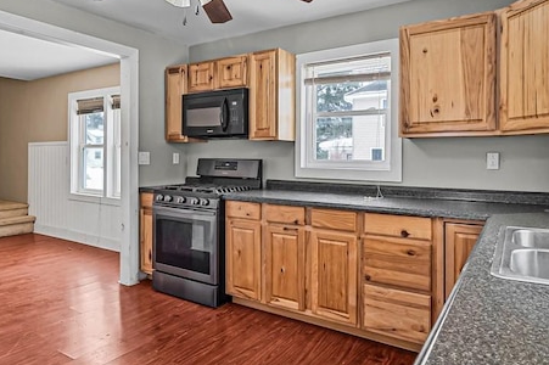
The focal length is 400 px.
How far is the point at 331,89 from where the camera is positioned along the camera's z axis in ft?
11.3

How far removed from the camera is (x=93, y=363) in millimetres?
2423

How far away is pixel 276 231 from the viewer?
303 centimetres

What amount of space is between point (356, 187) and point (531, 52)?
153 cm

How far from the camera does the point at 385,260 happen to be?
8.42 feet

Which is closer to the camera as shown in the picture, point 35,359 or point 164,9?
point 35,359

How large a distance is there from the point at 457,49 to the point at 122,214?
321 cm

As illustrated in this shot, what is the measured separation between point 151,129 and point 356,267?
247 centimetres

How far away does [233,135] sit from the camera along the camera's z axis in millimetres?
3628

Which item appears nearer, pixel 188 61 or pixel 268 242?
pixel 268 242

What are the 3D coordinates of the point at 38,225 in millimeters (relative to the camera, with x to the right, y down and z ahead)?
(-3613, 657, 6249)

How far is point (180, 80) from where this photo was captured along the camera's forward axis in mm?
3997

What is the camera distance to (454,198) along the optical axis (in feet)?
9.33

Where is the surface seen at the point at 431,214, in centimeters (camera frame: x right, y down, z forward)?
(93, 19, 236)

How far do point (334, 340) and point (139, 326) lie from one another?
139 cm

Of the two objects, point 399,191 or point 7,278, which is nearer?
point 399,191

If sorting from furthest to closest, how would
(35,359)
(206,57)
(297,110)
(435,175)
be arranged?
(206,57)
(297,110)
(435,175)
(35,359)

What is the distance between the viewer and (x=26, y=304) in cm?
336

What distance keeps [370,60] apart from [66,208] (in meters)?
4.74

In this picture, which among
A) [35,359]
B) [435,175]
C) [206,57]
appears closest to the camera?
[35,359]

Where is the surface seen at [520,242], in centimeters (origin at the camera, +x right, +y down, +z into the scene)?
(103, 25, 168)

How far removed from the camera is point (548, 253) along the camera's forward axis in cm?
139

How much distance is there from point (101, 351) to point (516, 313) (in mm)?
2475
